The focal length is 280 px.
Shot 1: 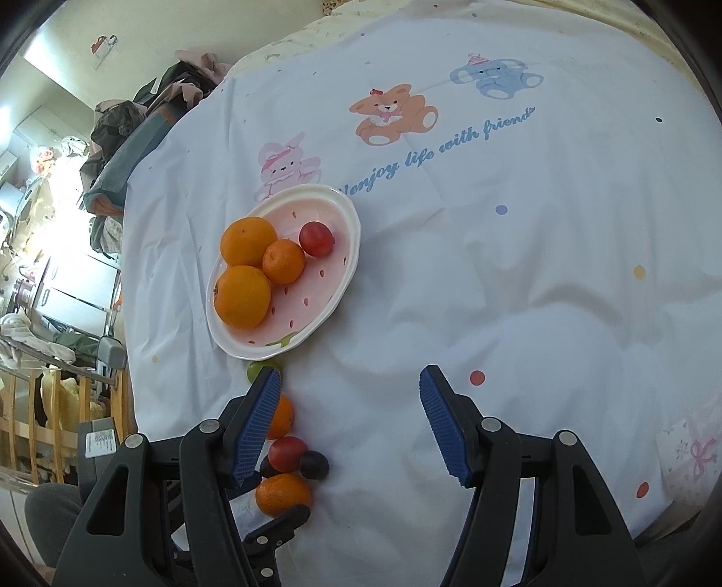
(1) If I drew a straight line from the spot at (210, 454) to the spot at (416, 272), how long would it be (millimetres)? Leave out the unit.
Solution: 189
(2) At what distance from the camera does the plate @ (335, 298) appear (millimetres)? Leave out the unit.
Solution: 218
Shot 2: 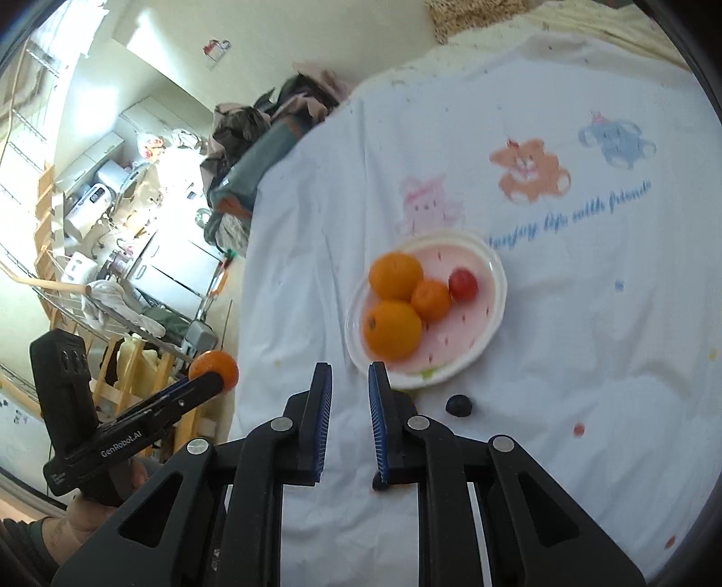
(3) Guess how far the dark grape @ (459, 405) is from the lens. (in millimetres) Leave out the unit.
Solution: 218
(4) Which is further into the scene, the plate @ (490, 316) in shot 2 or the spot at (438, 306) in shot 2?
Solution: spot at (438, 306) in shot 2
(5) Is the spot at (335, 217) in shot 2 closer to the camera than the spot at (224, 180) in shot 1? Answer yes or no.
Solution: no
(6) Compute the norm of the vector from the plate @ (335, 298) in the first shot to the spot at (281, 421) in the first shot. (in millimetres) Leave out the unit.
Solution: 108
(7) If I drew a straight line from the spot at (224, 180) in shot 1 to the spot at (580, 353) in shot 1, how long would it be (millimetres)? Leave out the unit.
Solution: 506
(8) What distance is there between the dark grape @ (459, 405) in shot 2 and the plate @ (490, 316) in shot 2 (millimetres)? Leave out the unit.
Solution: 89
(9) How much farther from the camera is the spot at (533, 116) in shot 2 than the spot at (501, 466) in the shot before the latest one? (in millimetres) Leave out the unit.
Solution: 255
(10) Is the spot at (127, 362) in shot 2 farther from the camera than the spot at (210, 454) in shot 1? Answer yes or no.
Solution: yes
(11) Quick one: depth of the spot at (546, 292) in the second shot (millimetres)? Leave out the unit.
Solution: 219
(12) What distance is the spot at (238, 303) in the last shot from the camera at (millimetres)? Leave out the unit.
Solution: 1950
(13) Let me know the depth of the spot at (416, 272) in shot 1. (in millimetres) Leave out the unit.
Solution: 215
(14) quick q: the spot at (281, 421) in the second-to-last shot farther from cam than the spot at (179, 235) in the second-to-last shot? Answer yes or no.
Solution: no
